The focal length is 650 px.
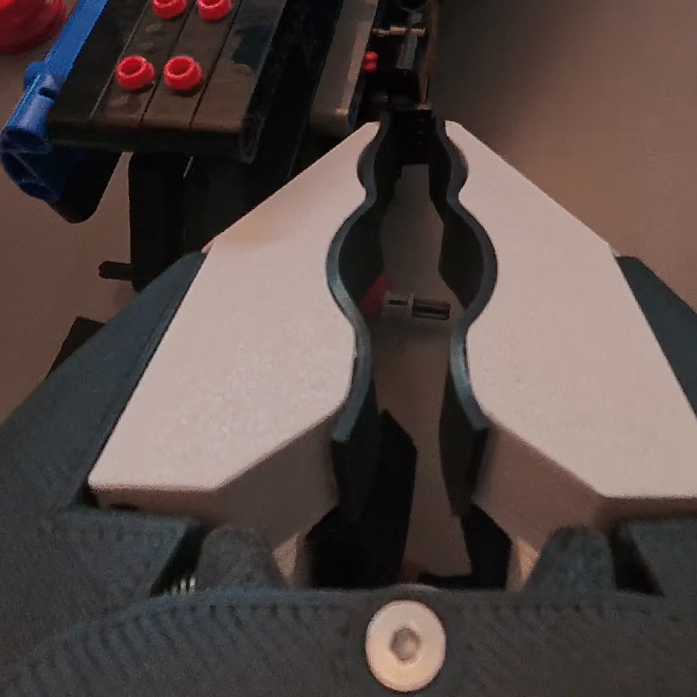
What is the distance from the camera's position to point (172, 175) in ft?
0.408

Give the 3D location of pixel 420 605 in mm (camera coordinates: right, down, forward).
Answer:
(6, 19, 58)

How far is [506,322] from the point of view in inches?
3.27

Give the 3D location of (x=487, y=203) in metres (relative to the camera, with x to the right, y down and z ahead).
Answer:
(0.023, -0.024, 0.100)

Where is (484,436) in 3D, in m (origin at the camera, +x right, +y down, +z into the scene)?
(0.015, 0.008, 0.072)

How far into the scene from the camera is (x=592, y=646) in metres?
0.054

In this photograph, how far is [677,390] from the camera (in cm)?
7.4

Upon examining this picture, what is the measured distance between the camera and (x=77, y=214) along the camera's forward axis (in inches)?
5.05

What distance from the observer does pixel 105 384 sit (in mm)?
81

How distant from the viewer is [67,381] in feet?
0.268

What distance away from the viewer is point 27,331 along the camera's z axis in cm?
19.4

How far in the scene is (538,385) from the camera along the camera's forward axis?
0.249 feet
